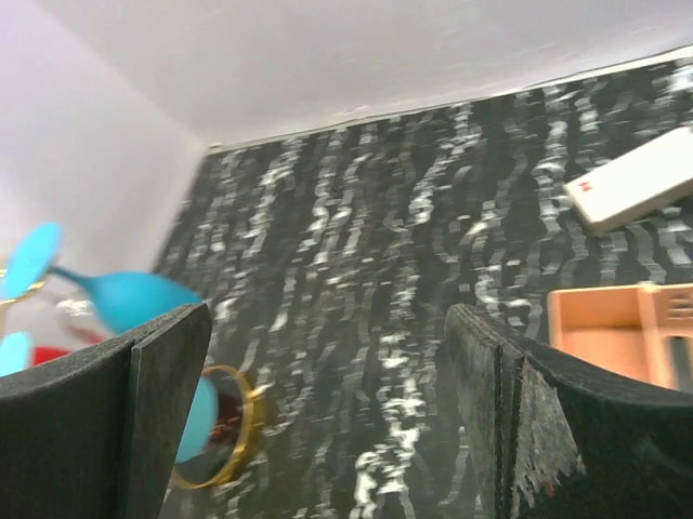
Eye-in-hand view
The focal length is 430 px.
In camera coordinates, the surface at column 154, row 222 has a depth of 0.886 m.
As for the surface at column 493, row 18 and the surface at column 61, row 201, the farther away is the surface at column 61, row 201.
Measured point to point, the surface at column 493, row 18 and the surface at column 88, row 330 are 0.612 m apart.
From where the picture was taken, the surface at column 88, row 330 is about 0.485 m away.
